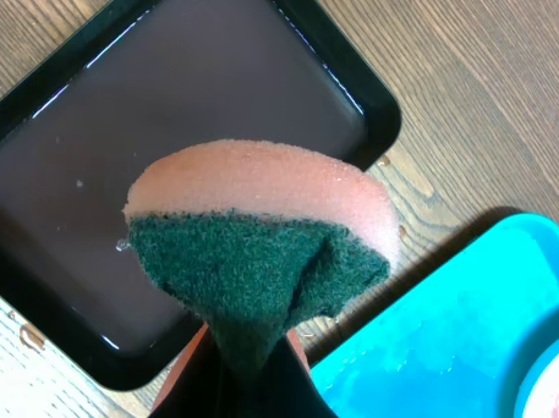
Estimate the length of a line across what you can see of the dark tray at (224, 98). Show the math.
True span: about 27.4 cm
Edge pixels: (8, 301), (315, 2)
Span in the image = sqrt((315 - 8)^2 + (301 - 2)^2) = 429 px
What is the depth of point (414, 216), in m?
0.325
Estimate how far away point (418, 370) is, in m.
0.332
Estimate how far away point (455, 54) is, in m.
0.322
